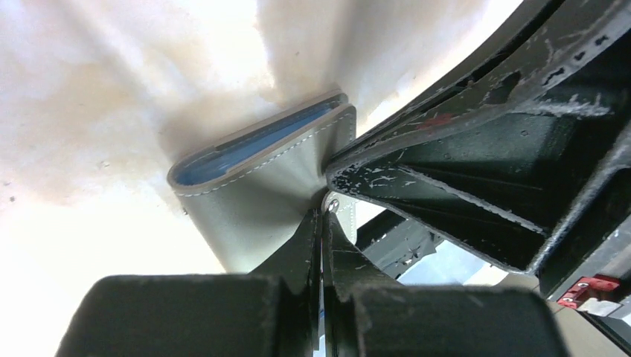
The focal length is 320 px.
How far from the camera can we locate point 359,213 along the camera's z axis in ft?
0.710

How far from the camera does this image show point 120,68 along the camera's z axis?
0.084m

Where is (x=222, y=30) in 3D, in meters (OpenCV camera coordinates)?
(-0.028, -0.043, 0.093)

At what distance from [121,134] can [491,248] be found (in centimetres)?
12.5

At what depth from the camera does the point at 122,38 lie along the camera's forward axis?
0.263ft

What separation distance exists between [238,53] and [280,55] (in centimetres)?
1.5

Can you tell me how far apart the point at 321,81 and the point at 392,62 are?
37 mm

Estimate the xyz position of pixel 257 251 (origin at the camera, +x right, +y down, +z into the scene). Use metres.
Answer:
(-0.028, 0.032, 0.141)

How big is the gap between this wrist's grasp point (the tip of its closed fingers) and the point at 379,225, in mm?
126

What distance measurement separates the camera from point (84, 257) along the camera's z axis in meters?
0.117

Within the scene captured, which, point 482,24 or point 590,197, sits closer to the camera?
point 590,197

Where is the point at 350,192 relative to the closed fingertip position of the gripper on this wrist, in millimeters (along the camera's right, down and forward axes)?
(12, -14, -16)

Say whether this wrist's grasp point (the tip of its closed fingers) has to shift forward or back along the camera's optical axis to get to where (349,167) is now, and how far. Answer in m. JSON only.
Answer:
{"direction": "back", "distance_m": 0.027}

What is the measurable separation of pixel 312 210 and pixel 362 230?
0.123 m

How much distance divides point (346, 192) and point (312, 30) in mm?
63

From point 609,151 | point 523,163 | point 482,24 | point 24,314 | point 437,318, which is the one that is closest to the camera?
point 437,318

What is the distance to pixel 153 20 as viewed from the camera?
81 millimetres

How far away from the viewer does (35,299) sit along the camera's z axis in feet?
0.382

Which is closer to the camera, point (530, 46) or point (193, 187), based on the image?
point (530, 46)

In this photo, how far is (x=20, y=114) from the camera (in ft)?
0.258

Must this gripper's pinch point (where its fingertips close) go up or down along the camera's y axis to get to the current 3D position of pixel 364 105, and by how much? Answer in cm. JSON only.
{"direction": "up", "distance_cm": 5.3}

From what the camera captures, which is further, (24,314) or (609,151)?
(24,314)

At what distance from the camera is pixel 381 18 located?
121 millimetres

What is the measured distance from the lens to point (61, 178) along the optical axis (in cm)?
9.4

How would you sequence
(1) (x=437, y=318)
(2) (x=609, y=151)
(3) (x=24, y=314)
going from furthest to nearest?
(3) (x=24, y=314)
(2) (x=609, y=151)
(1) (x=437, y=318)

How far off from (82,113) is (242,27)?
0.165 ft

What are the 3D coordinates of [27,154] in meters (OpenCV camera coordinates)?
(-0.079, -0.006, 0.085)
